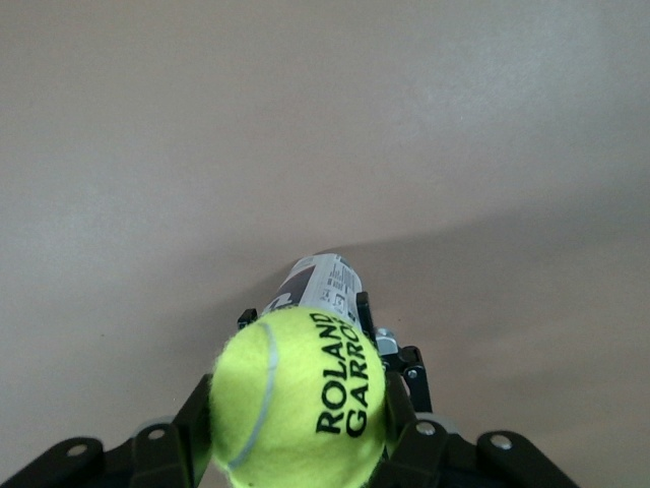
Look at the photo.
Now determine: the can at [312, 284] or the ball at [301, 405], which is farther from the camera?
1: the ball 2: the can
2: the can
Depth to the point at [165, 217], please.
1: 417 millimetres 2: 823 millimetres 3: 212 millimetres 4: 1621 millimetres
1: 417 millimetres
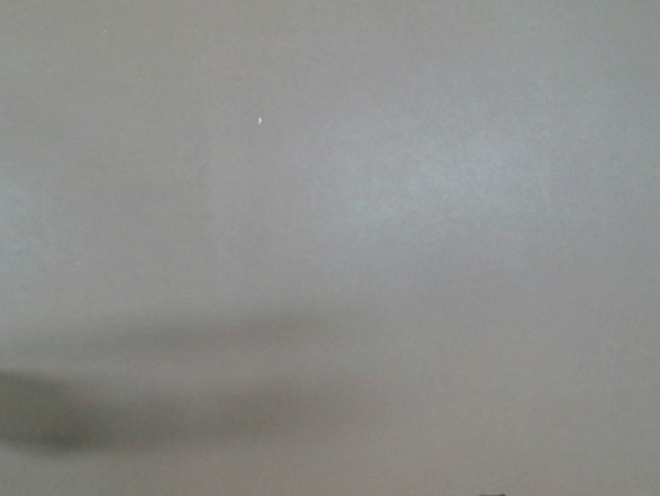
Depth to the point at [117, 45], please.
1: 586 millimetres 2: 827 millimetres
1: 586 millimetres
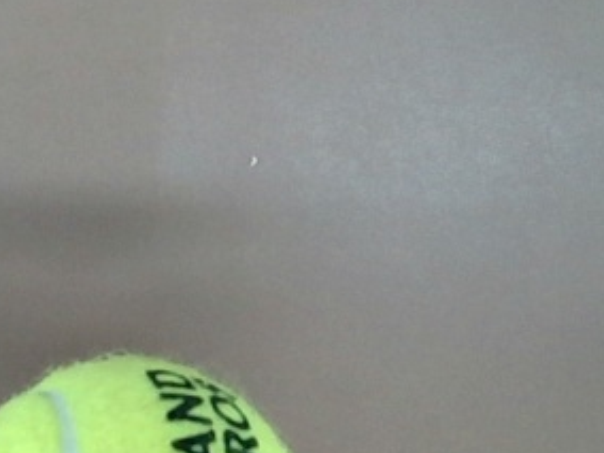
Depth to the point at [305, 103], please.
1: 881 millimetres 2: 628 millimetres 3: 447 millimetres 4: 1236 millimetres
3: 447 millimetres
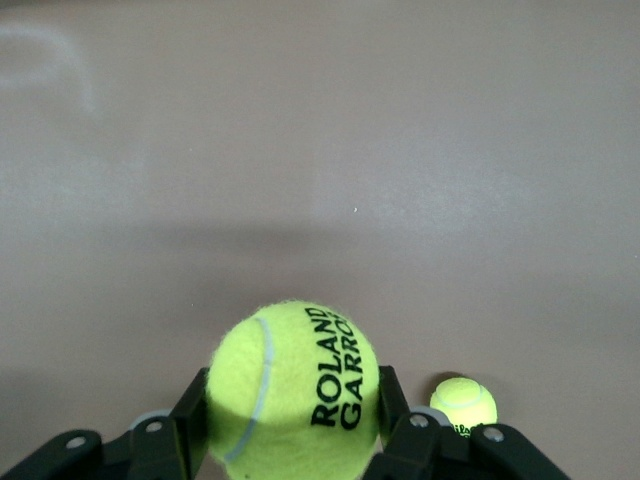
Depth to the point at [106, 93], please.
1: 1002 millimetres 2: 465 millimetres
2: 465 millimetres
